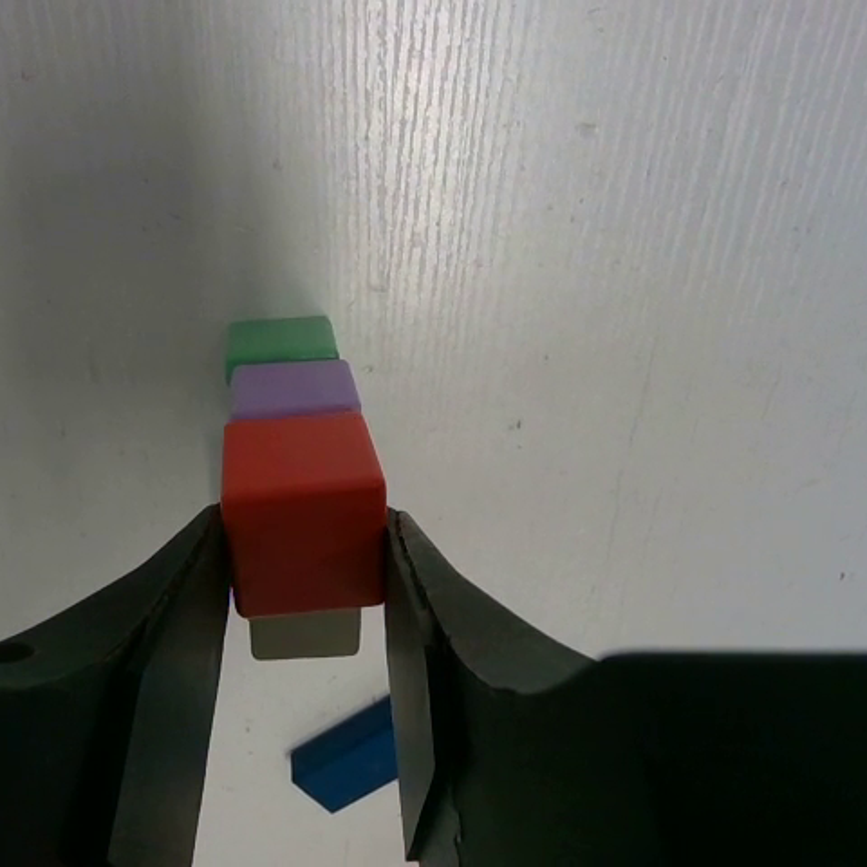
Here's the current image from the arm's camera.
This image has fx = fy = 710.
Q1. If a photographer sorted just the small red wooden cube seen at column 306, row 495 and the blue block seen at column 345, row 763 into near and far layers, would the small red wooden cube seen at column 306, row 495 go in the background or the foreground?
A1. the foreground

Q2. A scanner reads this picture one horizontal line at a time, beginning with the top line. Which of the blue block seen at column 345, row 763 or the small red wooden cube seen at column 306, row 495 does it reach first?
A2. the small red wooden cube

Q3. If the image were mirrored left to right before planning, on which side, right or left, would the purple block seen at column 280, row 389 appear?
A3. right

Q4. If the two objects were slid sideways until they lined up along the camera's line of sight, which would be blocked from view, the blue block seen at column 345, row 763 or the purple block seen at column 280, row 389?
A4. the blue block

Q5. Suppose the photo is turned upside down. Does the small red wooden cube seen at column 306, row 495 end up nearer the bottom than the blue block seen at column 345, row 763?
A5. yes

